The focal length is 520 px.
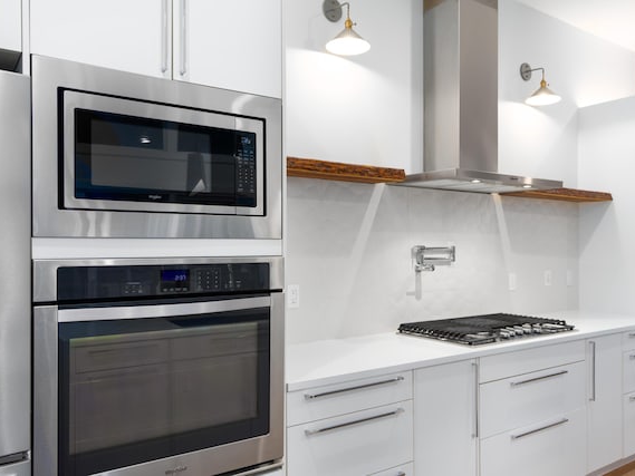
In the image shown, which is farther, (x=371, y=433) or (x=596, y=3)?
(x=596, y=3)

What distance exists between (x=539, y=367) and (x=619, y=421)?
93 cm

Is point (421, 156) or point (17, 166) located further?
point (421, 156)

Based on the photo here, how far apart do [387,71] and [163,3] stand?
61.8 inches

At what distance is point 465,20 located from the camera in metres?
2.75

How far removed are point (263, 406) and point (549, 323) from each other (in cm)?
192

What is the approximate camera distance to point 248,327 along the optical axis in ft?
5.26

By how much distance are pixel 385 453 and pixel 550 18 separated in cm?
317

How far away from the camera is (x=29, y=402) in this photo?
1.27 meters

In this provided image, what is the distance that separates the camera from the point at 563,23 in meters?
3.69

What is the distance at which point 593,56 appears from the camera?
3.92m

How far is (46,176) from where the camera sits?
1.30m

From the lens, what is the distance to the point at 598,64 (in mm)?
3962

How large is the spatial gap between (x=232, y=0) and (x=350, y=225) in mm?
1324

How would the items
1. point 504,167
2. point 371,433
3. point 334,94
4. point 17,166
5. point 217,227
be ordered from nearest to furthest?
point 17,166 → point 217,227 → point 371,433 → point 334,94 → point 504,167

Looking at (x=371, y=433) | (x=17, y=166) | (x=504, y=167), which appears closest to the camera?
(x=17, y=166)

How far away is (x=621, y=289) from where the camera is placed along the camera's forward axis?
357 cm

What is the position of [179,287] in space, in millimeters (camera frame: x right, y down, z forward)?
(-391, 139, 1484)

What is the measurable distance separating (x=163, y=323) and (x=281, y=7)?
1071 mm

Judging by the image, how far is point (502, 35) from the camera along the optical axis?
10.9 ft

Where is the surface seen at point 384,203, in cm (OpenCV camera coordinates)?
(36, -19, 279)

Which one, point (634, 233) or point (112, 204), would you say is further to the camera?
point (634, 233)

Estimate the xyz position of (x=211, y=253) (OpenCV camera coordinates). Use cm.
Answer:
(-31, 5, 155)
